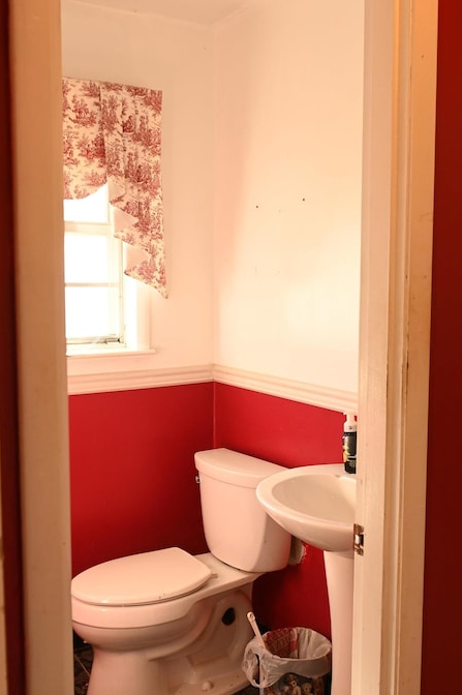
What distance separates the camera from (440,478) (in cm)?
130

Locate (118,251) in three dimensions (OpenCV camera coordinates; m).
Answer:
(-0.44, -0.37, 2.74)

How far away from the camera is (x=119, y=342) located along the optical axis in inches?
109

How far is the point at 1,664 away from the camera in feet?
2.79

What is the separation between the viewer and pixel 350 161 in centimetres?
218

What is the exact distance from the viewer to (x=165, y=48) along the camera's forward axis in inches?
106

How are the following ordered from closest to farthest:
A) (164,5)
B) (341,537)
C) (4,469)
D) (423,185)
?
(4,469), (423,185), (341,537), (164,5)

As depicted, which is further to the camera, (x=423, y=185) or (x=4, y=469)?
(x=423, y=185)

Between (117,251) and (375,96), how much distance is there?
167 centimetres

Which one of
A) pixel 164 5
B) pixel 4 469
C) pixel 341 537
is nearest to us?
pixel 4 469

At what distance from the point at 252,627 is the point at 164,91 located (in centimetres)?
199

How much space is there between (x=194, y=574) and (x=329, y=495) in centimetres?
59

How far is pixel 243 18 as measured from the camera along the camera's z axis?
262cm

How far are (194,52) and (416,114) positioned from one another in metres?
1.81

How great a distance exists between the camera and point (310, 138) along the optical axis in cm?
234

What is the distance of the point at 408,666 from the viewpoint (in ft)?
4.16

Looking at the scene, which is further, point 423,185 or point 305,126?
point 305,126

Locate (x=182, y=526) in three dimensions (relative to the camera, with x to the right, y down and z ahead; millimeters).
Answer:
(-199, 733, 2895)

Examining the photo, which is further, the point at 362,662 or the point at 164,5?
the point at 164,5

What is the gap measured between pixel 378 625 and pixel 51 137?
0.98m

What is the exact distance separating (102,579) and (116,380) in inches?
28.7

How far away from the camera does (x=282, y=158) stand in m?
2.47

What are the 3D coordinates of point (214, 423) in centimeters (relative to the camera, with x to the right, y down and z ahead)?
(-7, 32, 294)
